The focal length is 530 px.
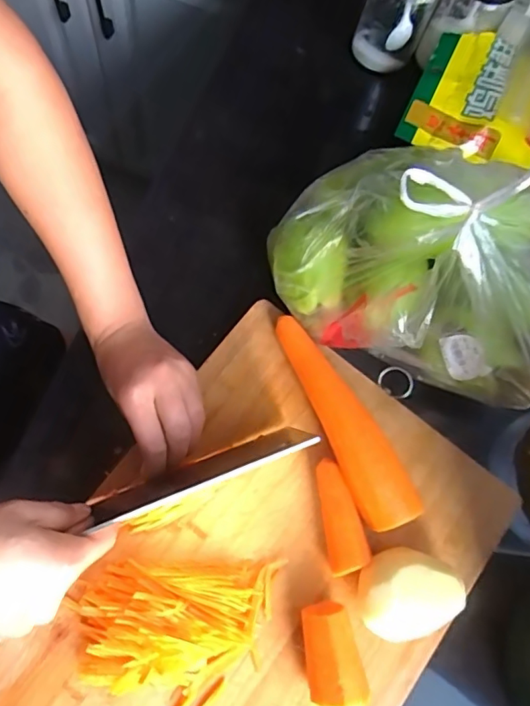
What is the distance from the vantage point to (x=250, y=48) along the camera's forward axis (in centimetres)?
73.9

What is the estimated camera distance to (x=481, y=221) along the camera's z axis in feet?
1.22

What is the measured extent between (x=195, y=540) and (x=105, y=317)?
0.19m

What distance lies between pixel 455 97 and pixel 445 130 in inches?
1.35

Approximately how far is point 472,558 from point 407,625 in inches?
3.36

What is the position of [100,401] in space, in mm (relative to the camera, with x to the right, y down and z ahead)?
(-236, 69, 730)

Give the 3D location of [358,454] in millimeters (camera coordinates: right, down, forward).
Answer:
(68, 76, 404)

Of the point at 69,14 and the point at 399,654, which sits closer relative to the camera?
the point at 399,654

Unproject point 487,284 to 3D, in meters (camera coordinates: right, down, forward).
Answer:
(0.147, -0.045, 0.368)

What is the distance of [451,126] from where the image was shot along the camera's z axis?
1.624 feet

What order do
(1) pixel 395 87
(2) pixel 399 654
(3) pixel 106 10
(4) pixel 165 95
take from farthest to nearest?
1. (4) pixel 165 95
2. (3) pixel 106 10
3. (1) pixel 395 87
4. (2) pixel 399 654

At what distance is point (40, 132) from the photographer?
340 mm

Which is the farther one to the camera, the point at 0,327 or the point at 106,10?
the point at 106,10

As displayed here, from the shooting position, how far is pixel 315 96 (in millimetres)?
632

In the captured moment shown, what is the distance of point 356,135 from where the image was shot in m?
0.66

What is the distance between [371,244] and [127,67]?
0.69 meters

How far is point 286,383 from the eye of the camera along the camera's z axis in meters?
0.45

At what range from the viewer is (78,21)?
2.612 ft

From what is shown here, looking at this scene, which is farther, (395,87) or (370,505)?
(395,87)

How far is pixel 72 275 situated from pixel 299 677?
0.34m

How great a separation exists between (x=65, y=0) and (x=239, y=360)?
683mm

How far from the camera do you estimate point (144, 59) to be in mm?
832

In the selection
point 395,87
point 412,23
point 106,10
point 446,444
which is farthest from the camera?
point 106,10
